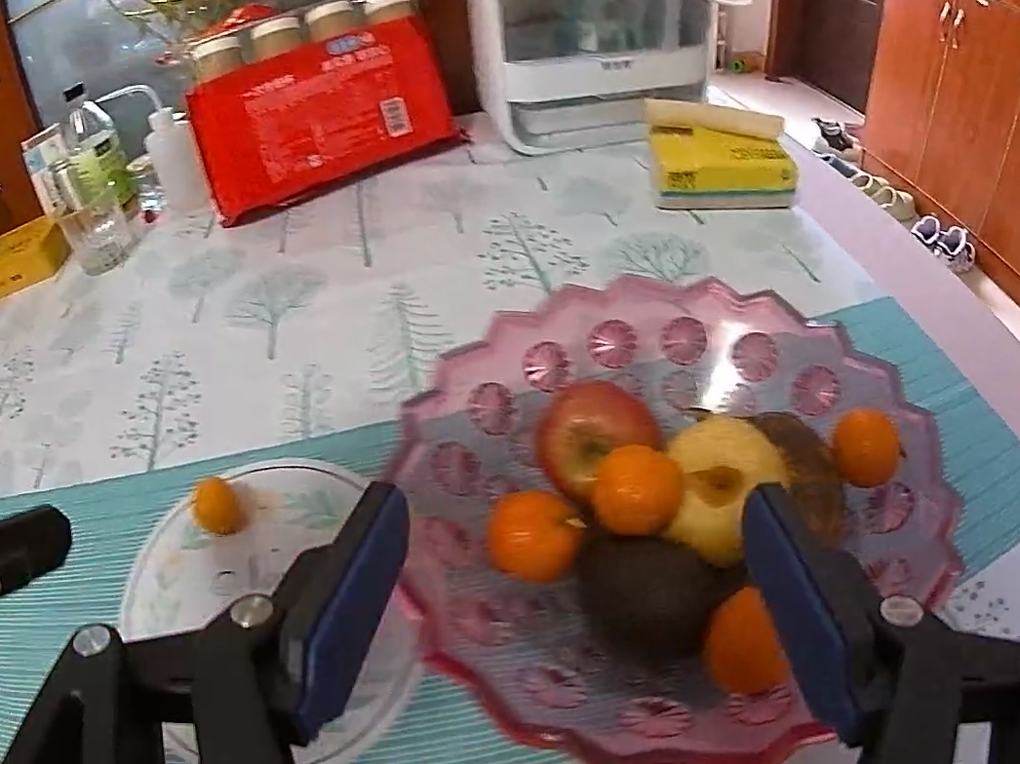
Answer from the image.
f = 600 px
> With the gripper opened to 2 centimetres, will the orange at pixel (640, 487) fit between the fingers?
no
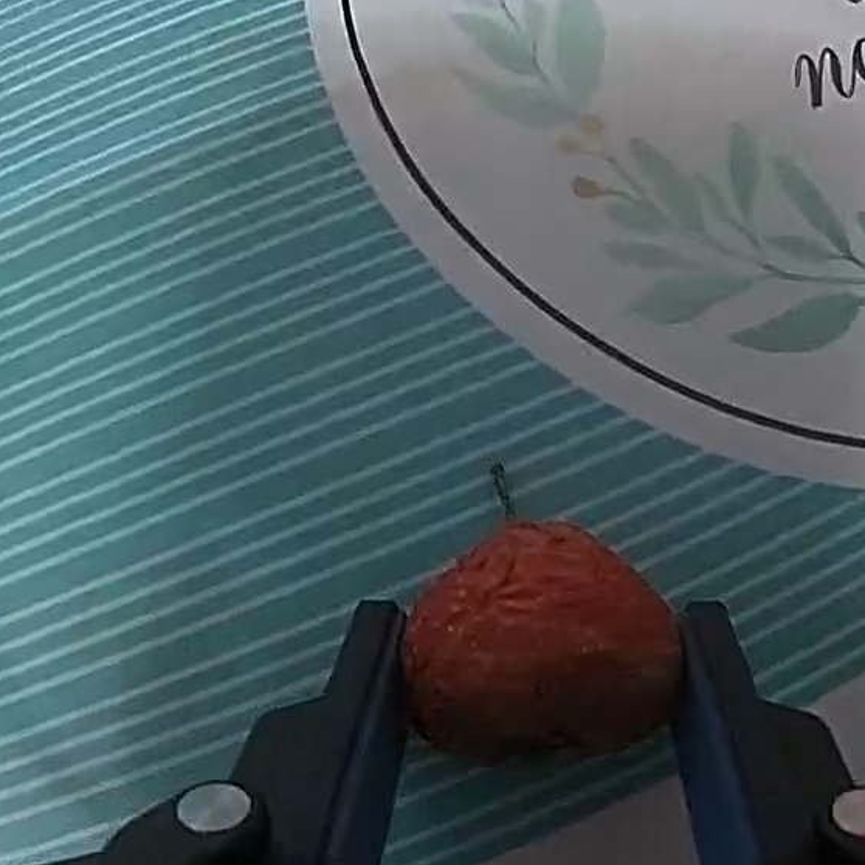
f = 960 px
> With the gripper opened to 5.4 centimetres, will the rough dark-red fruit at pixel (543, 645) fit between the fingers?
yes
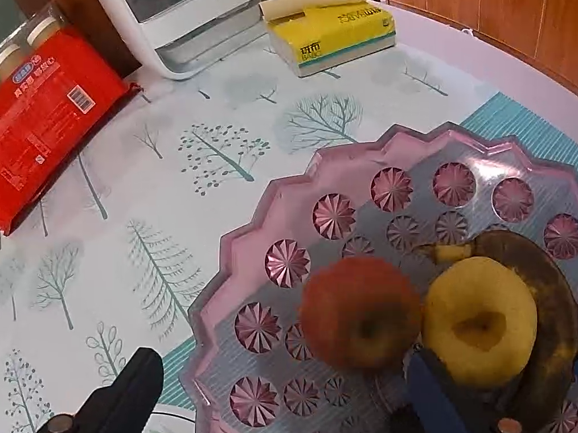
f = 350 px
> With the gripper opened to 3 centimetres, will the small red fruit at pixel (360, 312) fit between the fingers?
no
